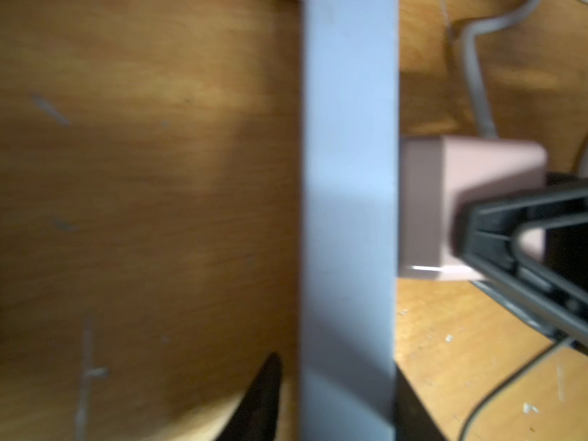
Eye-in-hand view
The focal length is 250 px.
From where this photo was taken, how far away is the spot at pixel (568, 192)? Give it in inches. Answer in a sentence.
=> The spot at pixel (568, 192) lies at roughly 2.6 inches from the camera.
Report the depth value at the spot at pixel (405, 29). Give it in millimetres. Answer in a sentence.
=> The distance from the camera to the spot at pixel (405, 29) is 123 millimetres.
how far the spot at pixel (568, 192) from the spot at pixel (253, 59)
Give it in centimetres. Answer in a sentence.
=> The actual distance between the spot at pixel (568, 192) and the spot at pixel (253, 59) is close to 11.9 centimetres.
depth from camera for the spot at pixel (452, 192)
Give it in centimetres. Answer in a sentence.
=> In camera coordinates, the spot at pixel (452, 192) has a depth of 7.5 centimetres.
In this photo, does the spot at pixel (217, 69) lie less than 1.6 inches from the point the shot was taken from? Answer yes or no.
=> No
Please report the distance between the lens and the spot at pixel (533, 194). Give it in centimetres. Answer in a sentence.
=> The z-distance from the camera to the spot at pixel (533, 194) is 7.0 centimetres.
